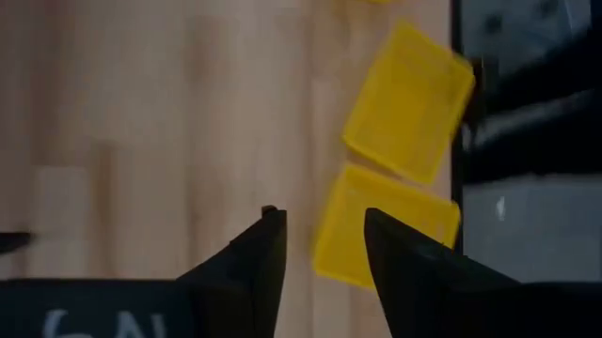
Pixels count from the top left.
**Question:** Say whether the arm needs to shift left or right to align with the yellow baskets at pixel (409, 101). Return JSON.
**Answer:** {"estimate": "right"}

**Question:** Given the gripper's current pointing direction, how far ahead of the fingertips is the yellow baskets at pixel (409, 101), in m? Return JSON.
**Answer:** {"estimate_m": 0.316}

